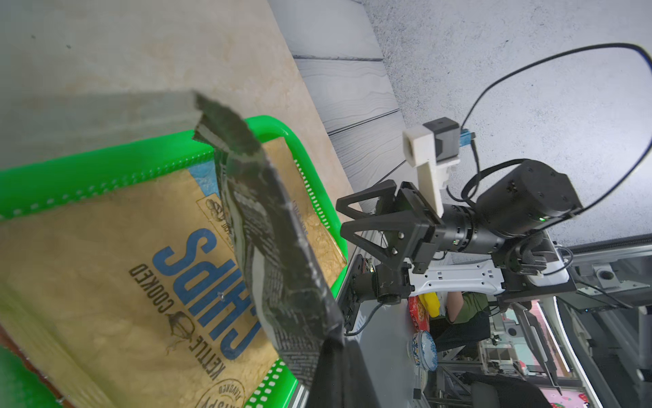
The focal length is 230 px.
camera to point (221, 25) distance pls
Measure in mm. 417 millimetres
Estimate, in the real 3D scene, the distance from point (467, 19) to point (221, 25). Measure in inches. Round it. 21 inches
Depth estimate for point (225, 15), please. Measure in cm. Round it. 43 centimetres
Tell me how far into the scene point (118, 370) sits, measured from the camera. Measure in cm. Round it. 15 centimetres
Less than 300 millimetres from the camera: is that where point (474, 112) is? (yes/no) no
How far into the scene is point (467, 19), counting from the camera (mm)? 519 millimetres
